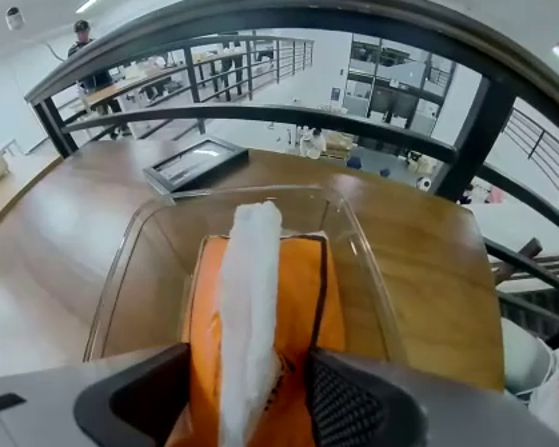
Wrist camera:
1. If you measured straight from the surface at (283, 166) to the surface at (98, 227) with a ruler, what would you get? Measure in m. Answer in a sentence.
distance from the surface at (283, 166) to the surface at (98, 227) is roughly 0.322 meters
2. How far do you reckon the surface at (419, 239) is from the surface at (358, 83)? Measure in m. Answer in a sentence.
The straight-line distance between the surface at (419, 239) and the surface at (358, 83) is 8.254 meters.
3. How far does the surface at (195, 99) sit from the surface at (371, 96)? Measure in m. Answer in a sentence.
distance from the surface at (371, 96) to the surface at (195, 99) is roughly 7.153 meters
4. Estimate the camera's range to the surface at (195, 99). Measure in m. Answer in a sentence.
The camera depth at the surface at (195, 99) is 1.724 meters.
5. From the camera, how far is the surface at (419, 239)? Measure in m. Answer in a sentence.
The distance from the camera to the surface at (419, 239) is 0.252 meters.
